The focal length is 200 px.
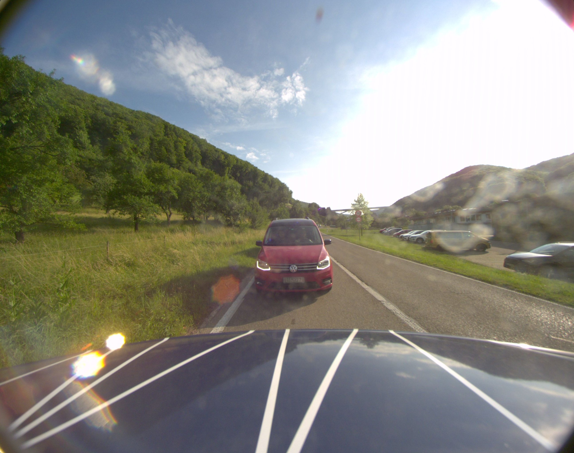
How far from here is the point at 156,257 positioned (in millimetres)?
9602

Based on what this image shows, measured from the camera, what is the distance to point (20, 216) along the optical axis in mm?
11204

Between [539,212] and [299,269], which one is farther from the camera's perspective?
[539,212]

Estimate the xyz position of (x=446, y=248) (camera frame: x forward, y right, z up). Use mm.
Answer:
(19188, 15098, -1918)

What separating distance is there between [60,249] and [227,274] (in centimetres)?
1189

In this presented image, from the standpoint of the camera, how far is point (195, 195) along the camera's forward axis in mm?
23347

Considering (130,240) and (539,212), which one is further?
(539,212)

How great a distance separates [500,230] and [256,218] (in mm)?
37334

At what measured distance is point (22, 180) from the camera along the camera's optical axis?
8.07 metres

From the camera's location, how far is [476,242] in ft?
60.2

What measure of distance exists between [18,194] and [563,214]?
138 feet

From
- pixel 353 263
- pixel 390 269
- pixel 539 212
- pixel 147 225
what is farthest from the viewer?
pixel 539 212

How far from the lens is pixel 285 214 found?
63.0m

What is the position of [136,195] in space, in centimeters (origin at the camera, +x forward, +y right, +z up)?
(1813, -1361, 295)

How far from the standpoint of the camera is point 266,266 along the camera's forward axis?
417 centimetres

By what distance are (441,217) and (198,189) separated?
203 ft

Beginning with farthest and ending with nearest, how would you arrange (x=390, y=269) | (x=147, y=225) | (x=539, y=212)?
1. (x=539, y=212)
2. (x=147, y=225)
3. (x=390, y=269)

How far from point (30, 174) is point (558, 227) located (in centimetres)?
3832

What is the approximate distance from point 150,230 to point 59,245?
24.7ft

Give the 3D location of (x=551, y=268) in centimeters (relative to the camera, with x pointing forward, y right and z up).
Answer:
(951, 1241, -188)

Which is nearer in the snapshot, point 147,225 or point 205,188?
point 147,225

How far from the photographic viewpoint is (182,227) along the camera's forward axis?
2310cm

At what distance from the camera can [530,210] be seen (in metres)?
24.9
